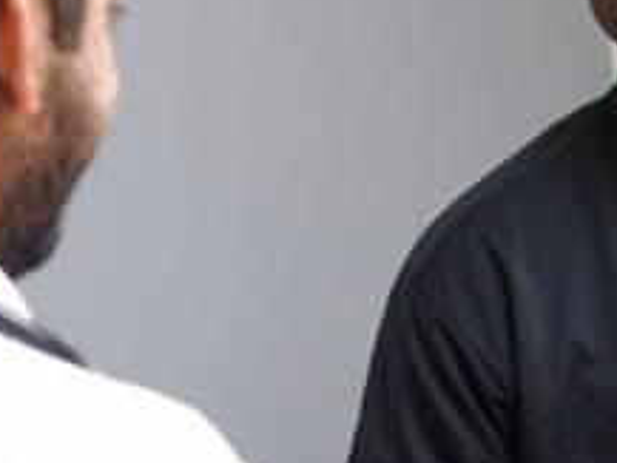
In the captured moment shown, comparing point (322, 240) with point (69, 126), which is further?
point (322, 240)

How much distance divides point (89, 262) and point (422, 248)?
75 cm

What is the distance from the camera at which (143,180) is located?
227cm

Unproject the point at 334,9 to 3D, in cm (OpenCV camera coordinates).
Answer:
(4, -30, 244)

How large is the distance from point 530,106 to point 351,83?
0.32 metres

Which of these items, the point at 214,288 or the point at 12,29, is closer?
the point at 12,29

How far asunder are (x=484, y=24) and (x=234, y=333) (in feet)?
2.02

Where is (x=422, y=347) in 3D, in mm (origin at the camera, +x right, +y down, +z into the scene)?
(96, 98, 1504)

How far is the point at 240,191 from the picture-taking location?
235cm

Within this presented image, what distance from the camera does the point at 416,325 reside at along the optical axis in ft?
4.97

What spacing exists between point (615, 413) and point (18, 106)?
0.78 m

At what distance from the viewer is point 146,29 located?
228cm

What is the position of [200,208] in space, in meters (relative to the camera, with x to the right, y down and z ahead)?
(-0.14, -0.03, 2.31)

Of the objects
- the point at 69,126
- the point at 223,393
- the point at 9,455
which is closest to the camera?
the point at 9,455

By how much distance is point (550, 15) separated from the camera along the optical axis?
2653mm

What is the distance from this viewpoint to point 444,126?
2.55 meters

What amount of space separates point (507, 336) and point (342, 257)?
37.7 inches

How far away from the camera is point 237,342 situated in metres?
2.34

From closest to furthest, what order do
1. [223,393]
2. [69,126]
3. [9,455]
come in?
1. [9,455]
2. [69,126]
3. [223,393]

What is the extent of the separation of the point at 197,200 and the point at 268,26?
259mm

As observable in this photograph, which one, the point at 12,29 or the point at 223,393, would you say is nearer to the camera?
the point at 12,29

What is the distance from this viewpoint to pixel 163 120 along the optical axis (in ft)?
7.50

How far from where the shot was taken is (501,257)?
1.53 m
